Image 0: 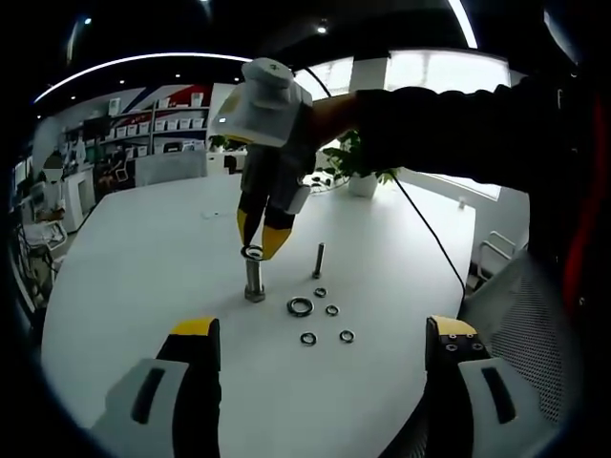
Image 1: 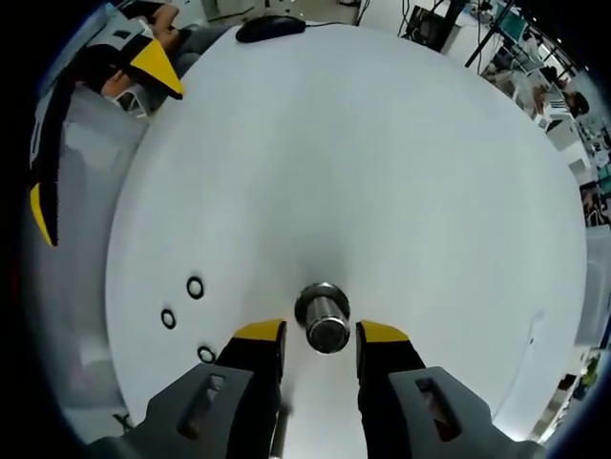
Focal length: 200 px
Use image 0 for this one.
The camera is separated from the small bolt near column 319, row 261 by thirteen inches.
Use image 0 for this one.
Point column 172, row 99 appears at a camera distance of one hundred nine inches.
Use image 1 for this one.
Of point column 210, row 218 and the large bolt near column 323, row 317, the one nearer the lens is the large bolt near column 323, row 317.
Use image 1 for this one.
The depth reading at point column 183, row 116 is seven inches.
